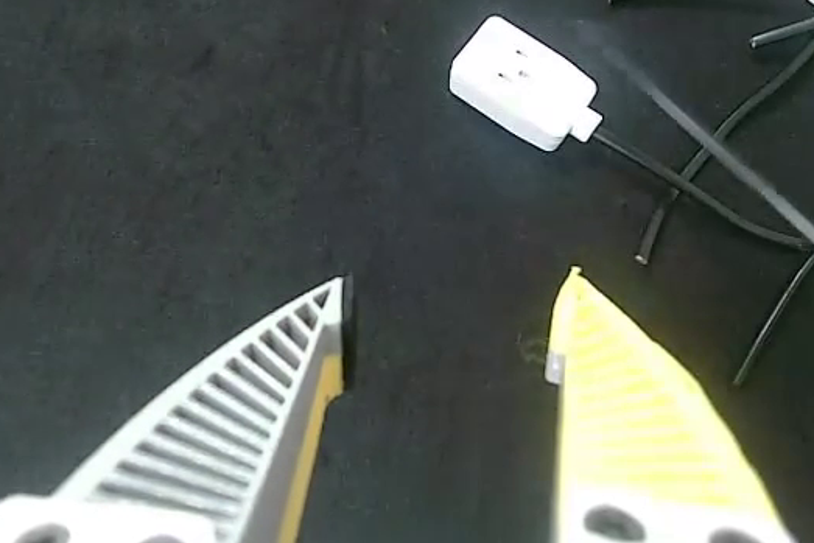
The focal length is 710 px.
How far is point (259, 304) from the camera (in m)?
0.25
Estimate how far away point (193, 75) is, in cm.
28.0
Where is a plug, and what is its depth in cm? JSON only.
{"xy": [508, 77], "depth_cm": 25.5}
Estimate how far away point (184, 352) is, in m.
0.24
